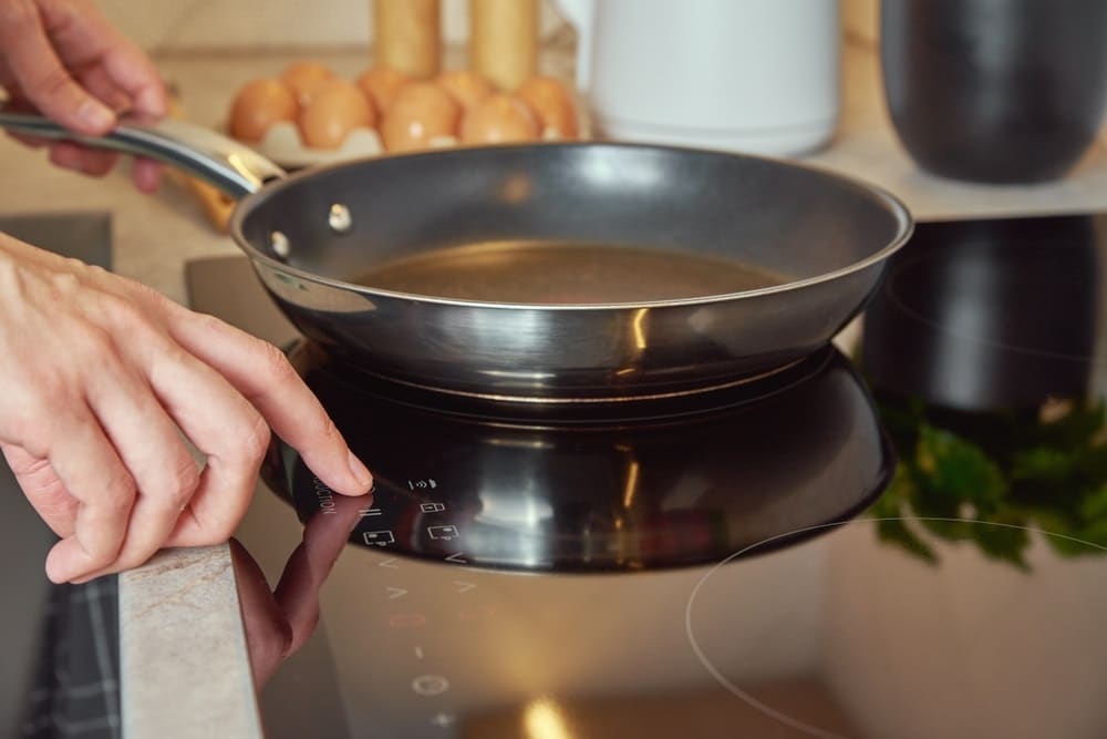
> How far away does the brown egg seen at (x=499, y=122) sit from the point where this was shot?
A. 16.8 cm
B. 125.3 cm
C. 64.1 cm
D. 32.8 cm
B
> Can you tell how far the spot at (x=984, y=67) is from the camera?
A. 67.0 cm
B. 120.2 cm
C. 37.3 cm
B
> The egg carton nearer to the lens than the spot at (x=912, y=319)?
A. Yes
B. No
B
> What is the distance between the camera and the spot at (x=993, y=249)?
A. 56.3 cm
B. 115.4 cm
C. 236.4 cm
B
